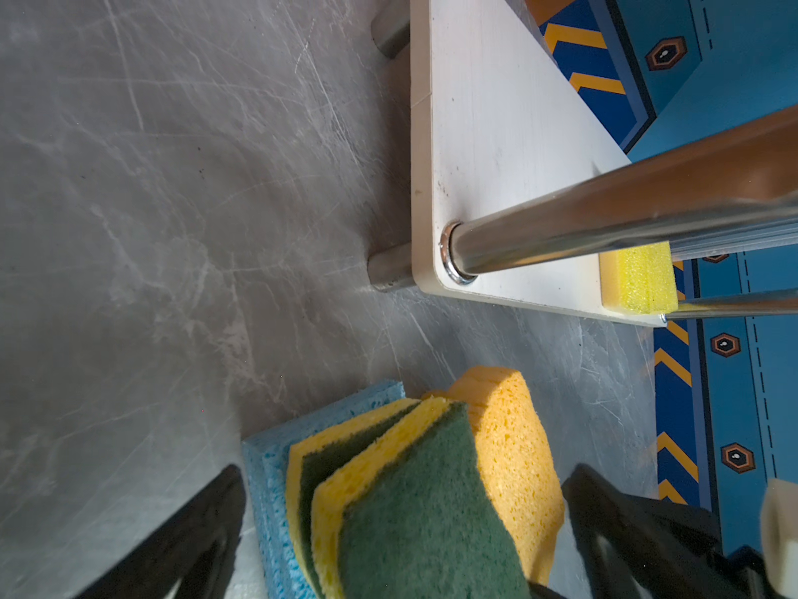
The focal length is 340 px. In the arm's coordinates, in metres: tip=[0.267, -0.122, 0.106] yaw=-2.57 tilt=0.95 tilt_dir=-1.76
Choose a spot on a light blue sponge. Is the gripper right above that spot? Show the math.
Light blue sponge: pixel (268, 466)
Going straight down, the gripper lands at: (345, 464)
Error right in the picture ≈ -0.011 m
Error up in the picture ≈ -0.006 m
Picture right, in the arm's axes = (cos(yaw), sin(yaw)) = (cos(-2.57), sin(-2.57)) = (-0.841, -0.541)
Picture up, in the arm's axes = (-sin(yaw), cos(yaw)) = (0.541, -0.841)
Move = error right · picture right + error up · picture up = -0.011 · (-0.841, -0.541) + (-0.006) · (0.541, -0.841) = (0.006, 0.011) m
Target = tip + move = (0.267, -0.122) + (0.006, 0.011) = (0.273, -0.111) m
Distance to move = √(0.006² + 0.011²) = 0.013 m
Lined up (within 0.02 m)? 0.013 < 0.02, so yes
